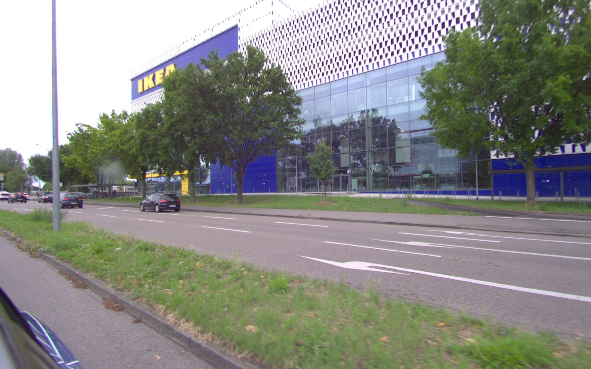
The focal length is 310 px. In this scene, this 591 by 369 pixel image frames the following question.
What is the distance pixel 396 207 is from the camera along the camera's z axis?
20059mm

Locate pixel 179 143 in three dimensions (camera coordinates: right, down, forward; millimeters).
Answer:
(-12320, -4346, 34072)

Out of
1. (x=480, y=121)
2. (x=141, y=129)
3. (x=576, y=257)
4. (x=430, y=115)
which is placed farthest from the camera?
(x=141, y=129)

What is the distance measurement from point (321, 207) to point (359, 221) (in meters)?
7.16

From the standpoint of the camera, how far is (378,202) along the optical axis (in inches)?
923

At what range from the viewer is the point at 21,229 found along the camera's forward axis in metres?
10.3

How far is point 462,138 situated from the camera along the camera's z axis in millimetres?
20843

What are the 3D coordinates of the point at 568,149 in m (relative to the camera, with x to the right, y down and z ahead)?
(24.87, -2.93, 27.54)

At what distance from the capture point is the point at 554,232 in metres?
10.6

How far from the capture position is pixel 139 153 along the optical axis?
3430 cm

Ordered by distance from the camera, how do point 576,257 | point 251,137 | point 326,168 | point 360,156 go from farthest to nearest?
point 360,156 → point 251,137 → point 326,168 → point 576,257

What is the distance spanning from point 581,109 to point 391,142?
114 ft

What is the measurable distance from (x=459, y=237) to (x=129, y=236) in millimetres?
10303

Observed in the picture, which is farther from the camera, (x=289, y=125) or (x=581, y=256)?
(x=289, y=125)

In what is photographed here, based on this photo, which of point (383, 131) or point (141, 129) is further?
point (383, 131)

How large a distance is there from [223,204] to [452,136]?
22.0m

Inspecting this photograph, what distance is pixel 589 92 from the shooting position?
52.8 ft

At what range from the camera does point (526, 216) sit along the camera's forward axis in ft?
48.4

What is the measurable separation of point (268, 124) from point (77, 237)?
19.7m

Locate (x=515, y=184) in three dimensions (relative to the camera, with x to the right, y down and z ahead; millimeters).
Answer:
(21891, 151, 29979)

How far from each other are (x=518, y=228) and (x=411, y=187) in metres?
25.0

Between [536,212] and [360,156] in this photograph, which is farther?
[360,156]

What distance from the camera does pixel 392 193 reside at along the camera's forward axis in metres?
37.4
